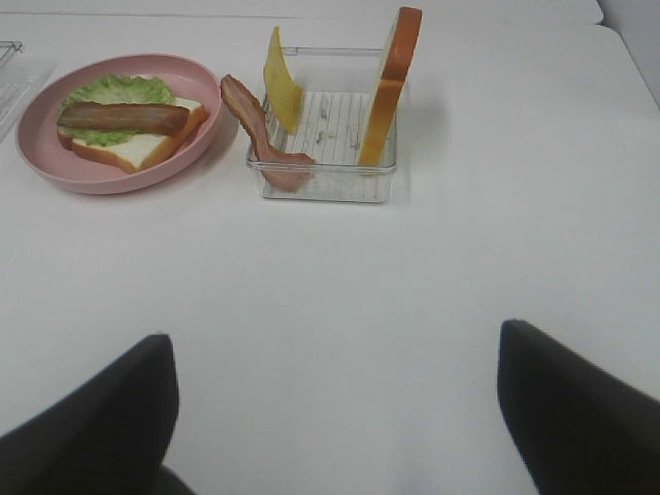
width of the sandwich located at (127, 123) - 14 cm
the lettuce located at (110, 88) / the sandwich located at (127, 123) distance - 8 cm
